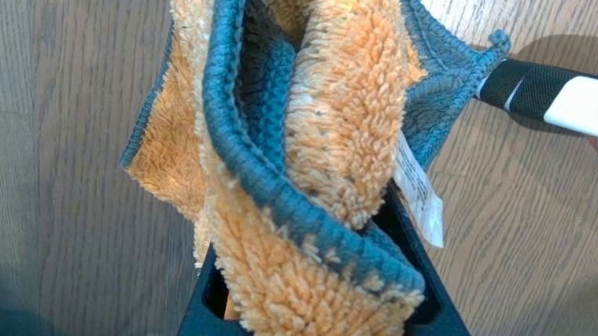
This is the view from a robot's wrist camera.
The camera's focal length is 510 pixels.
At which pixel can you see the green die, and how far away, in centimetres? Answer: No green die in view, so I can't say.
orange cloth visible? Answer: Yes.
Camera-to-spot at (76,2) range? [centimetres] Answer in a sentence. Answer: Its depth is about 39.1 centimeters.
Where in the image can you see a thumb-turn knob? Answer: I don't see the thumb-turn knob anywhere in the frame.
